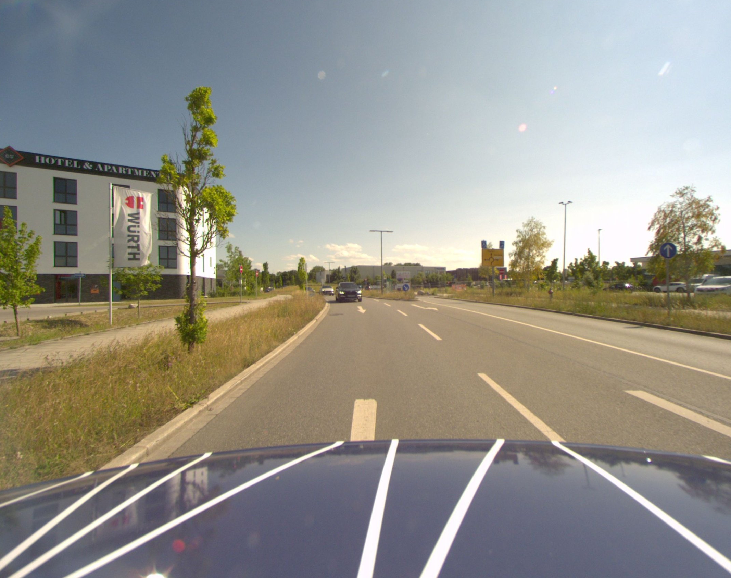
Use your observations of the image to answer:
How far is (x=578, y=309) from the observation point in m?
13.4

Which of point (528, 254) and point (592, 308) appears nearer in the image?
point (592, 308)

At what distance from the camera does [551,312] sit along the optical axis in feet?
47.0

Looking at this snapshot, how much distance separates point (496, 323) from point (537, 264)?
2117 cm

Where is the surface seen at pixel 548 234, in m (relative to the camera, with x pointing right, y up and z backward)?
(18.17, 5.38, -29.01)

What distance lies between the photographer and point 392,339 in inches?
352

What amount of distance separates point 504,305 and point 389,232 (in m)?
17.2

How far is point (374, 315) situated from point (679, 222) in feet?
57.1

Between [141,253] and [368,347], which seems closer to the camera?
[368,347]

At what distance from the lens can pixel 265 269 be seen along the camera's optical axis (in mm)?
76706

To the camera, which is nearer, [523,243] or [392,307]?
[392,307]

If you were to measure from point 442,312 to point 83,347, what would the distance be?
13.1m

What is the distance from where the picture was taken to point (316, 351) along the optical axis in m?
7.83

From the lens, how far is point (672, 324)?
952 cm

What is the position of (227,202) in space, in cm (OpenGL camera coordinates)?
(-283, 181, -681)

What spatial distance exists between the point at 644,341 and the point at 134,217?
21281mm

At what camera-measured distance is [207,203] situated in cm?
628

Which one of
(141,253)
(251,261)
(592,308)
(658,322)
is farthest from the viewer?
(251,261)

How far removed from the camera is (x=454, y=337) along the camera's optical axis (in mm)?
8607

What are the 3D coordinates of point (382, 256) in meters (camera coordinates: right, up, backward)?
(2.03, 3.45, -33.05)

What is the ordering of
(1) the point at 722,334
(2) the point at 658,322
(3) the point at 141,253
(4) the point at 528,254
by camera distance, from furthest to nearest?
(4) the point at 528,254 → (3) the point at 141,253 → (2) the point at 658,322 → (1) the point at 722,334

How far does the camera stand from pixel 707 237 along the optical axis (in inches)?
609

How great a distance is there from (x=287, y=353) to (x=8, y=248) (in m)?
12.1
